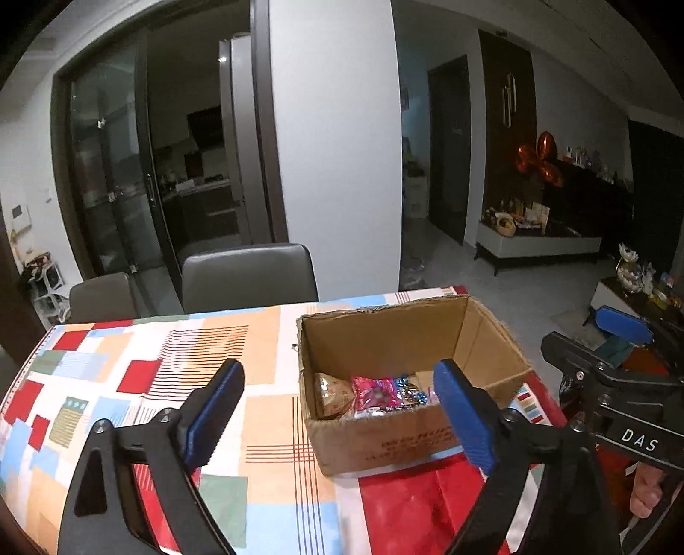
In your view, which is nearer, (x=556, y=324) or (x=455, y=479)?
(x=455, y=479)

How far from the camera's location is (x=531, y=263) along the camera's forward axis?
7.052ft

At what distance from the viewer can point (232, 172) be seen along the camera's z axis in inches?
51.40

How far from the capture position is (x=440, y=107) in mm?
2370

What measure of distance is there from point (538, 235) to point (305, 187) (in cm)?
209.9

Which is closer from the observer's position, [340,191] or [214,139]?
[340,191]

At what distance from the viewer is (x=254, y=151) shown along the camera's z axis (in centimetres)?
114.4

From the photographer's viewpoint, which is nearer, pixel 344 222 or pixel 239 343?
pixel 239 343

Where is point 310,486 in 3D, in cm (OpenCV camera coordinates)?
(-3.5, 24.1, 25.6)

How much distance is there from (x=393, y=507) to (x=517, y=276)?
7.837 ft

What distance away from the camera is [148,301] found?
58.50 inches

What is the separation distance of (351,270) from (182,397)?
1.158m

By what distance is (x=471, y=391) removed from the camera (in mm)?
92

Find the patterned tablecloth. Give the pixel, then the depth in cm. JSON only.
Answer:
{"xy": [265, 342], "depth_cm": 49.0}

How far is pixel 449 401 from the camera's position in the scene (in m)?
0.102

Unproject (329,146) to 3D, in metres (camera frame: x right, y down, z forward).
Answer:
(-0.045, -0.662, 1.077)

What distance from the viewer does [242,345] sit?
1.589 feet

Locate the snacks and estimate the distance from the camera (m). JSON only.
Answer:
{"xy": [376, 393], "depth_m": 0.342}

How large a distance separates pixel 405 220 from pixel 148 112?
3116mm
